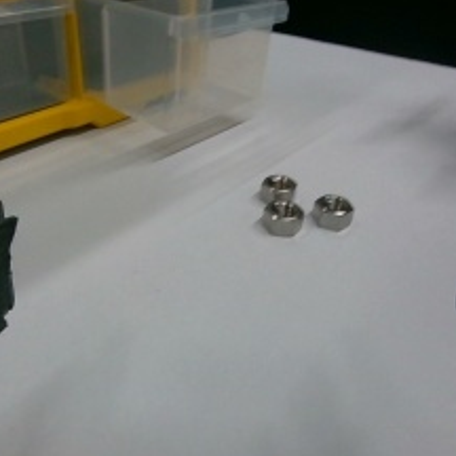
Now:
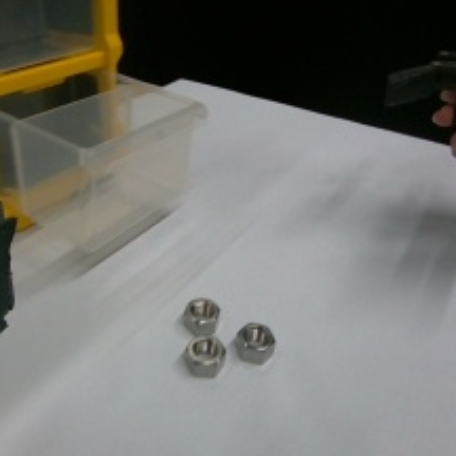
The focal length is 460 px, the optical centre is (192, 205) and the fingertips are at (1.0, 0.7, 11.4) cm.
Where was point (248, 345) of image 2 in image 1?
[326, 209]
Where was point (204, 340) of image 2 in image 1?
[282, 202]
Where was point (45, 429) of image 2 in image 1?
[128, 262]
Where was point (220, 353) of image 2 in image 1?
[298, 215]
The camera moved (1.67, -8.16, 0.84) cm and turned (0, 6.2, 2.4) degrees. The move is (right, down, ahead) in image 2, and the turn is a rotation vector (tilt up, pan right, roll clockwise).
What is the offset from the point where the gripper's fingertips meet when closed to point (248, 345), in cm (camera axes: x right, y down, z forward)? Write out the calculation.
Same point in image 1: (326, 209)
Lens distortion: small
With the camera's turn undone = (326, 209) rotated by (0, -6.2, -2.4) degrees = (274, 204)
Shift in y = 204 - 345 = -141 px
Pixels from centre = 204 - 205 = -1 px
Depth = (focal length · move down - pixels from centre · move ahead) / shift = (460 · (-8.16) - (-1) · 0.84) / (-141) = (-3753.6 - (-0.84)) / (-141) = -3752.76 / (-141) = 26.6 cm
Right of the camera = (x - centre x) · depth / focal length = (248 - 192) · 26.6 / 460 = 3.2 cm
Down from the camera = (y - centre y) · depth / focal length = (345 - 205) · 26.6 / 460 = 8.1 cm
Offset = (right, down, depth) - fingertips = (3.2, 8.1, 26.6) - (1.0, 0.7, 11.4) = (2.2, 7.4, 15.2) cm
Between the fingers? no
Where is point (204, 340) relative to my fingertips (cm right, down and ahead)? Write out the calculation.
Same point in image 1: (282, 202)
Lens distortion: small
With the camera's turn undone = (282, 202) rotated by (0, -6.2, -2.4) degrees = (231, 199)
Shift in y = 199 - 340 = -141 px
Pixels from centre = 199 - 205 = -6 px
Depth = (focal length · move down - pixels from centre · move ahead) / shift = (460 · (-8.16) - (-6) · 0.84) / (-141) = (-3753.6 - (-5.04)) / (-141) = -3748.56 / (-141) = 26.6 cm
Right of the camera = (x - centre x) · depth / focal length = (204 - 192) · 26.6 / 460 = 0.7 cm
Down from the camera = (y - centre y) · depth / focal length = (340 - 205) · 26.6 / 460 = 7.8 cm
Offset = (right, down, depth) - fingertips = (0.7, 7.8, 26.6) - (1.0, 0.7, 11.4) = (-0.3, 7.1, 15.2) cm
Between the fingers? no
